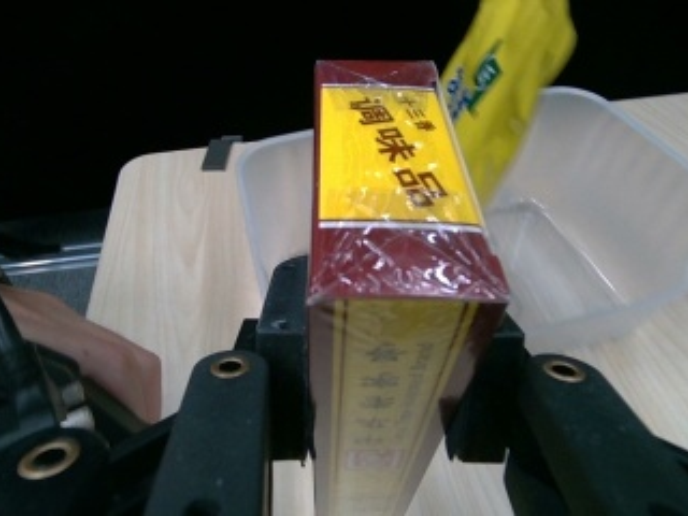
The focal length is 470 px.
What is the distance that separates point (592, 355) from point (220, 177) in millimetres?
308

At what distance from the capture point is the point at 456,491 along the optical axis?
0.234m

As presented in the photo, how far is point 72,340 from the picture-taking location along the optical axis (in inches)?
6.56

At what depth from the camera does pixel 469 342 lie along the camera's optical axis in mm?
62

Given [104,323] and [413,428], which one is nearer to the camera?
[413,428]

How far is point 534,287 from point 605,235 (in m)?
0.061

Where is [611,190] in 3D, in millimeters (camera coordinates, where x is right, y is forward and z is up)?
(174, 311, 44)

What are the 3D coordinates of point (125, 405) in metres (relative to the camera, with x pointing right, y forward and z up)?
(-0.084, 0.175, -0.057)

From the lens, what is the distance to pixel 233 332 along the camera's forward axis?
295 millimetres

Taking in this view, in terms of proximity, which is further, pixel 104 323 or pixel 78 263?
pixel 78 263

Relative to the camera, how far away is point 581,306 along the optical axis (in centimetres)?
31.0

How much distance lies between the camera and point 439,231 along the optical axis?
0.063m

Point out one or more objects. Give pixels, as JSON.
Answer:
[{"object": "clear plastic tub", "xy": [620, 226]}]

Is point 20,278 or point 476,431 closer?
point 476,431

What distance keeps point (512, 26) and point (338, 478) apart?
0.165 metres

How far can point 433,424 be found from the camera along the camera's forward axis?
7.7 cm

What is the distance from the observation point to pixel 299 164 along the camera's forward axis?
0.293 meters

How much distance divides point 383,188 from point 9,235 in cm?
134.2
